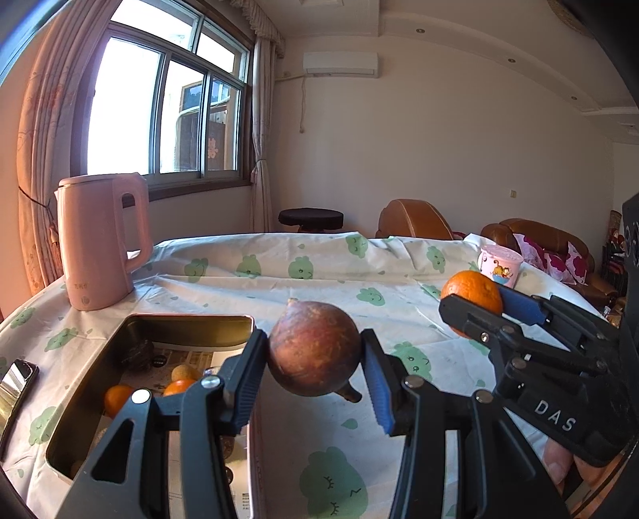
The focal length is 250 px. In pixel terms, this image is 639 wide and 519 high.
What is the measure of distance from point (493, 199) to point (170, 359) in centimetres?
300.3

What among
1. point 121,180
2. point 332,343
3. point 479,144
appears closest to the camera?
point 332,343

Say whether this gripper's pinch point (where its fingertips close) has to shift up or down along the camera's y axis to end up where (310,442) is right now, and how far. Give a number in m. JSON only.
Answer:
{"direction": "down", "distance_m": 0.093}

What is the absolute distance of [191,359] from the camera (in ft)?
0.738

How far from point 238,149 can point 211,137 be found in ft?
1.194

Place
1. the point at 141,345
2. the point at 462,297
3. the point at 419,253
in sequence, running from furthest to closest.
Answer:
1. the point at 419,253
2. the point at 141,345
3. the point at 462,297

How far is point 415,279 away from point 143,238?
49.8cm

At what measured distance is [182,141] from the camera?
1.381 m

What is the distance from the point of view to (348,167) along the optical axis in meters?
2.337

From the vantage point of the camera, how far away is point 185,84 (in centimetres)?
118.3

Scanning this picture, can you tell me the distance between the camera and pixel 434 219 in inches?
52.21

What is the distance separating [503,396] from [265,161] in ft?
8.159

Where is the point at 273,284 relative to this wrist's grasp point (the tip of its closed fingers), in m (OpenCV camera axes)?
(-0.063, -0.017, 0.262)

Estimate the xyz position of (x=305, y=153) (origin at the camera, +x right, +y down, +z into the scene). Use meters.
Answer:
(-0.077, -1.262, 2.355)

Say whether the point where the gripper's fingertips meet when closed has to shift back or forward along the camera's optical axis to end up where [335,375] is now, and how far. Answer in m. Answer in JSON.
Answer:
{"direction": "back", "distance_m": 0.036}

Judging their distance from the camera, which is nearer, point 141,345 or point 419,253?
point 141,345

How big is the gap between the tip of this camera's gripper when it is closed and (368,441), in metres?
0.107

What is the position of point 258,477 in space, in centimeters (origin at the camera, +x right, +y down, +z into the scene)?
(-3.1, 11.8, 10.2)

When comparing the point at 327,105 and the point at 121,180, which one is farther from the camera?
the point at 327,105

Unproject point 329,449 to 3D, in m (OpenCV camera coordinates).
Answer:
(0.012, 0.131, 0.147)

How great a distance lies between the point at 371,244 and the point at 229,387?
1.416 ft

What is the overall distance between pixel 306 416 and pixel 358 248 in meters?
0.345

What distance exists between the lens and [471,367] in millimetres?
220

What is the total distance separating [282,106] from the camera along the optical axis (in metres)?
2.192

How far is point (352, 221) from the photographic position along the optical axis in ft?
8.291

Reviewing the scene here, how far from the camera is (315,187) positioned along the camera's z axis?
246.7 cm

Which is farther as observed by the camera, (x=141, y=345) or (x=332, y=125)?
(x=332, y=125)
